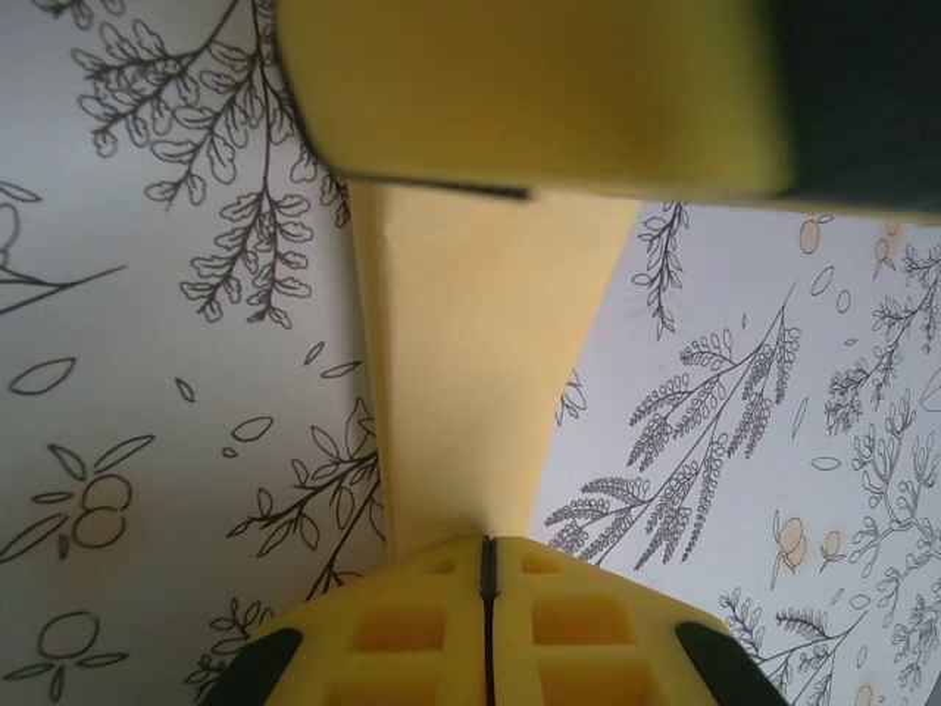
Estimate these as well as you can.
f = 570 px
axial distance tip to the folded paper at (471, 368) (centimeters) = 1.2
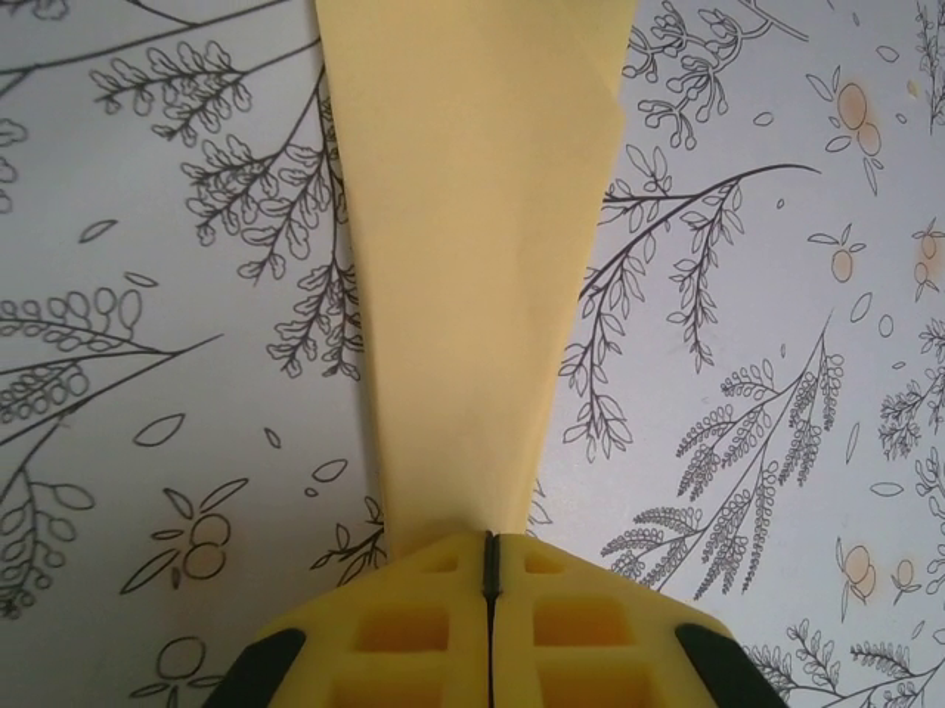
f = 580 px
axial distance tip to the plane at (473, 266) (centimeters) = 2.3
